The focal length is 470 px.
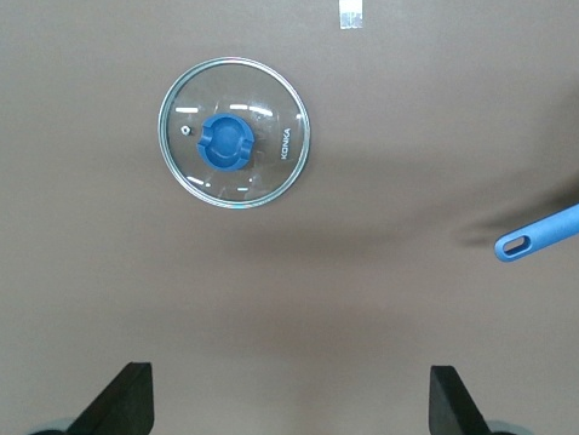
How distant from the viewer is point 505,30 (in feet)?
1.584

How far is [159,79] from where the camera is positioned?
52.7 cm

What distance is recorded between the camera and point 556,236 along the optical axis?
45.3cm

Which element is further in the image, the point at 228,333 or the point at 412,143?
the point at 228,333

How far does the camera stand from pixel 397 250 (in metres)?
0.567

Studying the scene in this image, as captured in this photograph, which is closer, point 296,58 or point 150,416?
point 150,416

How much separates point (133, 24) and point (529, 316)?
0.586 metres

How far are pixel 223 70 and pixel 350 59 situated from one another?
5.52 inches

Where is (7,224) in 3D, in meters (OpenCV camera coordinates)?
(-0.340, 0.008, 0.593)

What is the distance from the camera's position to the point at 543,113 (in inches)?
19.90

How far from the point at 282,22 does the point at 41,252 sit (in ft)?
1.324

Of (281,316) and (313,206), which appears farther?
(281,316)

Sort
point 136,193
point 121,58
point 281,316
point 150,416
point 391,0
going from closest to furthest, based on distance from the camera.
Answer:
point 150,416
point 391,0
point 121,58
point 136,193
point 281,316

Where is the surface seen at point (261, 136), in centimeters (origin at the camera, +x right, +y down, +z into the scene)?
(-3.1, -9.2, 53.2)

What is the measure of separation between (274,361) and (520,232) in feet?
1.145

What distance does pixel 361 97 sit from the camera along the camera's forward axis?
0.516 metres

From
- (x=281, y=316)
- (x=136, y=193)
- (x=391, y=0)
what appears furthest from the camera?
(x=281, y=316)

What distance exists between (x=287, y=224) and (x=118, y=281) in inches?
8.92

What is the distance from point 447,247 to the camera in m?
0.562

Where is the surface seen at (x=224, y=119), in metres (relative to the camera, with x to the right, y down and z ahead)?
(-0.066, -0.101, 0.486)

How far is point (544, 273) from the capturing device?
56.3 centimetres

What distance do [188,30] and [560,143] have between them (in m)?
0.438

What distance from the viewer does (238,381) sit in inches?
25.15
